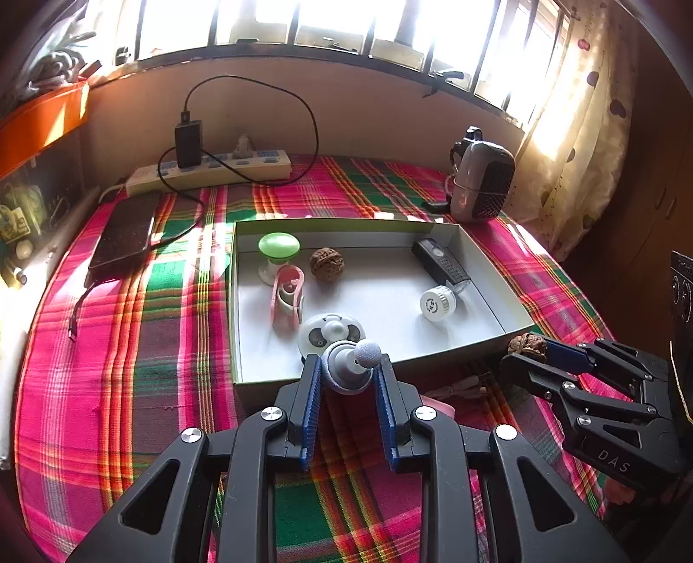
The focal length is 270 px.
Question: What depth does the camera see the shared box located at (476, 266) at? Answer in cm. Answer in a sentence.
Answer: The estimated depth of the shared box located at (476, 266) from the camera is 26.2 cm.

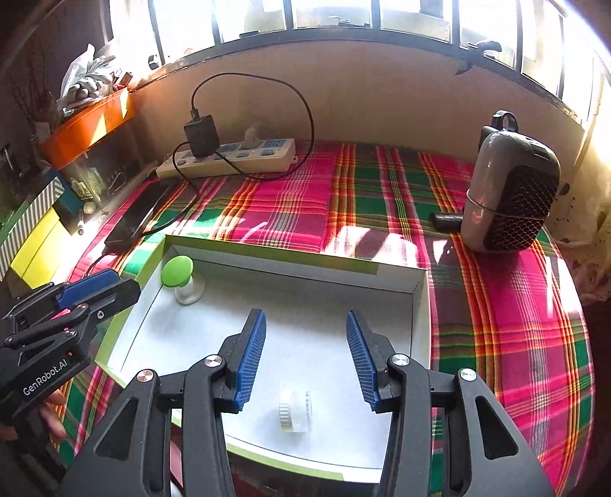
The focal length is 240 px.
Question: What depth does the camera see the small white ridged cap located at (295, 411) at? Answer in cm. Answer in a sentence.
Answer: The estimated depth of the small white ridged cap located at (295, 411) from the camera is 11.6 cm.

